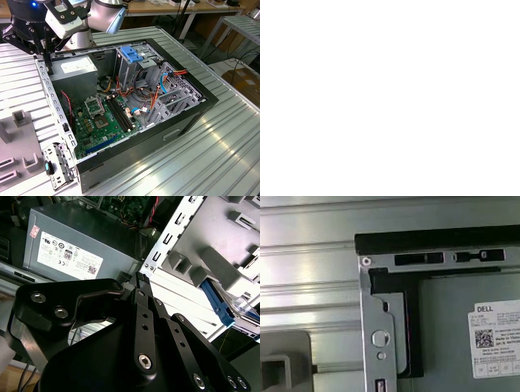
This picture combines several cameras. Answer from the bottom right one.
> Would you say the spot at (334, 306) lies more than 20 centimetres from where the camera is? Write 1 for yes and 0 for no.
1
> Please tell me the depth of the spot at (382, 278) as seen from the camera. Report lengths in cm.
About 21 centimetres
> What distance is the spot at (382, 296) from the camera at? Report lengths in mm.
About 204 millimetres
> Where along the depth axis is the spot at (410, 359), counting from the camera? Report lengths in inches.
About 8 inches
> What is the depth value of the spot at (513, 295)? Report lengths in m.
About 0.22 metres
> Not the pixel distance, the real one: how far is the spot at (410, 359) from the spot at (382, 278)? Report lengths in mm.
About 46 millimetres
